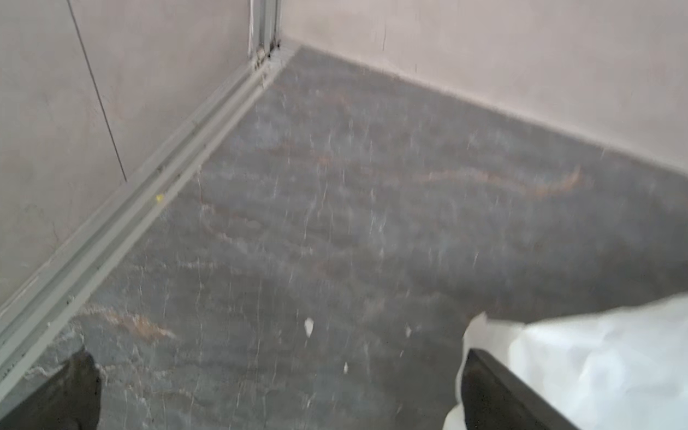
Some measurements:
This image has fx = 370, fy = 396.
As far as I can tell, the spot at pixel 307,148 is 36 cm from the camera.
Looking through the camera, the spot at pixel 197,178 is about 32 cm away.
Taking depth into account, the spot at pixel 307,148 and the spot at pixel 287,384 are 20 cm apart.
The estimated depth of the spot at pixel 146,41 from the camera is 30 cm.
